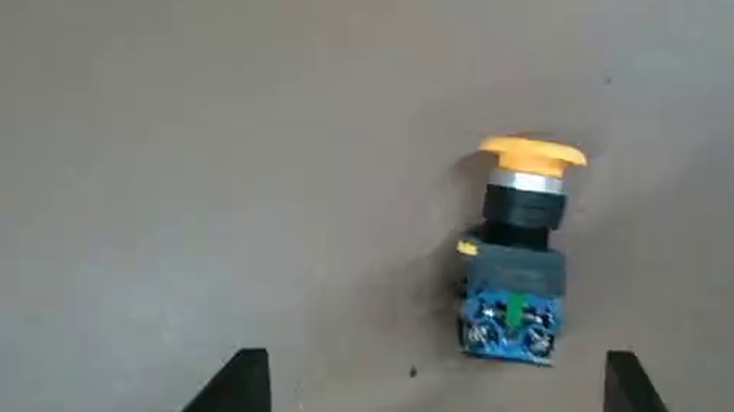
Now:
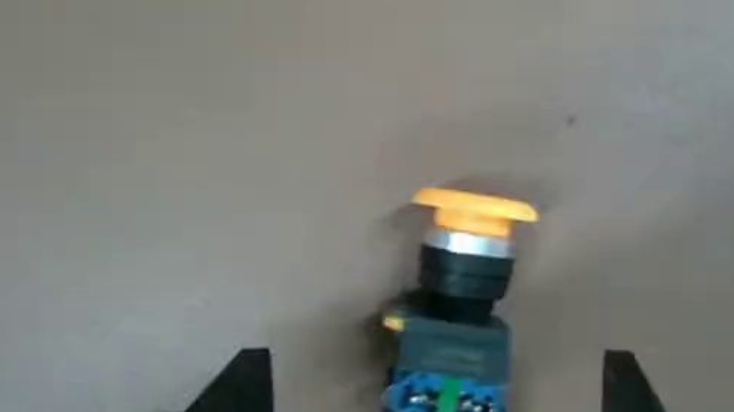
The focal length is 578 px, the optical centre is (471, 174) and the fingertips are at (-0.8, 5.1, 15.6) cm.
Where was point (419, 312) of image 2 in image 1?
[487, 240]
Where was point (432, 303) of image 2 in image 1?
[498, 232]
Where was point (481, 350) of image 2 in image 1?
[540, 271]
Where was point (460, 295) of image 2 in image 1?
[522, 225]
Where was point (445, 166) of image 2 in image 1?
[502, 119]
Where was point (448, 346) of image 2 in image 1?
[512, 267]
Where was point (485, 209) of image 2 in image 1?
[543, 153]
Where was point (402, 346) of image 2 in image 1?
[474, 267]
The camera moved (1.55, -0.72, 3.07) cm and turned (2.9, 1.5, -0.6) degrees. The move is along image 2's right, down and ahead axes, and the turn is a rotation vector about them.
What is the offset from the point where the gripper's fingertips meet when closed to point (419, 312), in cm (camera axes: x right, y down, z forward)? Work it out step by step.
Match in image 1: (487, 240)
Lens distortion: small
Without the rotation = (487, 240) rotated by (-2.9, -1.5, 0.6) degrees = (471, 270)
Parallax in x = 471 - 419 = 52 px
Pixels from centre = 471 - 471 = 0 px
Depth = (focal length * move right - pixels from centre * move ahead) / parallax = (578 * 1.55 - 0 * 3.07) / 52 = (895.9 - 0) / 52 = 895.9 / 52 = 17.2 cm
Right of the camera = (x - centre x) * depth / focal length = (419 - 471) * 17.2 / 578 = -1.5 cm
Down from the camera = (y - centre y) * depth / focal length = (312 - 174) * 17.2 / 578 = 4.1 cm
Offset = (right, down, depth) - fingertips = (-1.5, 4.1, 17.2) - (-0.8, 5.1, 15.6) = (-0.7, -1.0, 1.6) cm
Between the fingers? no
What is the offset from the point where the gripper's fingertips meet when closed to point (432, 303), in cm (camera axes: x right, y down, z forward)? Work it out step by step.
Match in image 1: (498, 232)
Lens distortion: small
Without the rotation = (498, 232) rotated by (-2.9, -1.5, 0.6) degrees = (482, 262)
Parallax in x = 482 - 432 = 50 px
Pixels from centre = 482 - 471 = 11 px
Depth = (focal length * move right - pixels from centre * move ahead) / parallax = (578 * 1.55 - 11 * 3.07) / 50 = (895.9 - 33.77) / 50 = 862.13 / 50 = 17.2 cm
Right of the camera = (x - centre x) * depth / focal length = (432 - 471) * 17.2 / 578 = -1.2 cm
Down from the camera = (y - centre y) * depth / focal length = (303 - 174) * 17.2 / 578 = 3.8 cm
Offset = (right, down, depth) - fingertips = (-1.2, 3.8, 17.2) - (-0.8, 5.1, 15.6) = (-0.4, -1.3, 1.6) cm
Between the fingers? no
